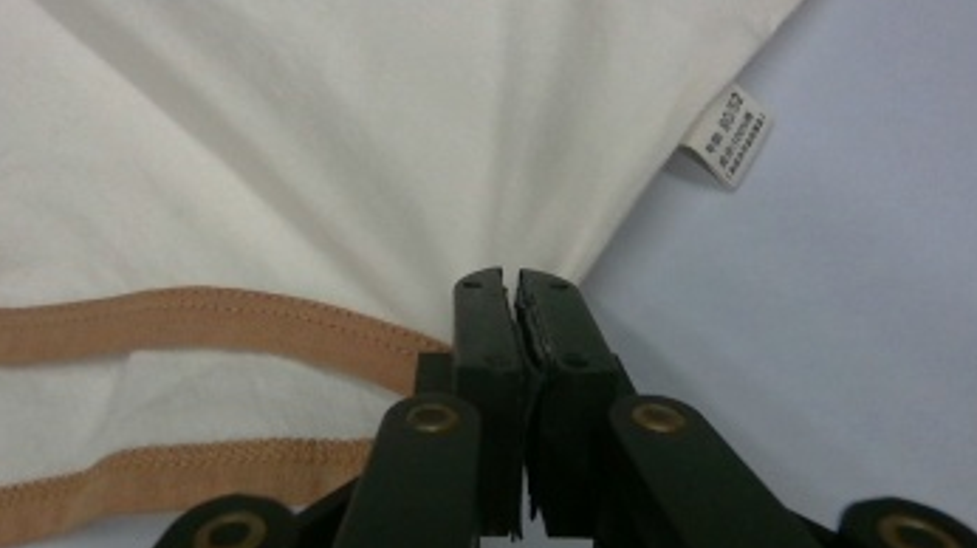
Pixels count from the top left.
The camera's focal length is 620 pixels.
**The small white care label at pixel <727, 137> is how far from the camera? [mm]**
Roughly 136 mm from the viewpoint.

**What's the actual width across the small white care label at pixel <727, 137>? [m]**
Roughly 0.014 m.

